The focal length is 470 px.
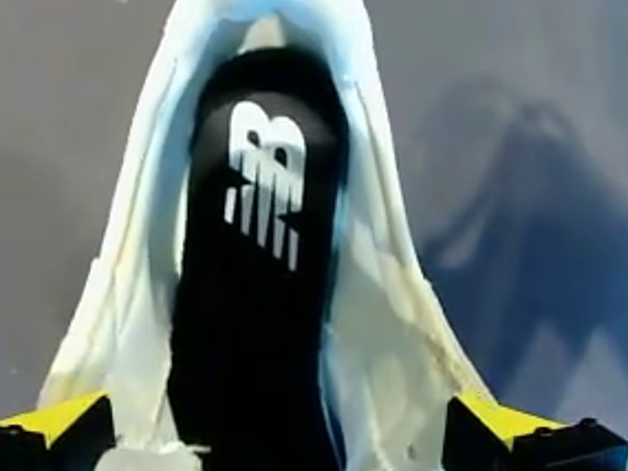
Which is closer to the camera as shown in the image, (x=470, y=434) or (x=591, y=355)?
(x=470, y=434)

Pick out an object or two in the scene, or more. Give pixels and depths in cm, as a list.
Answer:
- black insole [252,265]: 16.6 cm

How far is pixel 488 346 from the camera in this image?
0.747 ft

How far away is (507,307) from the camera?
0.229m

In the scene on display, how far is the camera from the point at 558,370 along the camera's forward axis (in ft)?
0.778

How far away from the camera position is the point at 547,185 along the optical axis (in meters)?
0.230

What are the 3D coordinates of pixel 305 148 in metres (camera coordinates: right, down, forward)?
(-0.003, -0.032, 0.166)

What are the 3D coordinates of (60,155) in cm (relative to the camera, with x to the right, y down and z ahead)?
(-11.6, -3.7, 18.8)

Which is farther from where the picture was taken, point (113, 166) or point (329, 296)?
point (113, 166)

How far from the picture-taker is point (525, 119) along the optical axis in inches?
8.93

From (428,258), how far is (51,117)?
0.629 feet

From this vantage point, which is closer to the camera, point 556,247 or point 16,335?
point 16,335

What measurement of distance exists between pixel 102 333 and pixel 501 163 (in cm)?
20.1

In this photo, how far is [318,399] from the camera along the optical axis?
167 millimetres

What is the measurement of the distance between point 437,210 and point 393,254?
0.101m

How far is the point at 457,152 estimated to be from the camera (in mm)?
220

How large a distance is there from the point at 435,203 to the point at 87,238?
0.164 meters

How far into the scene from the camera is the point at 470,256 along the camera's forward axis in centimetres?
22.3
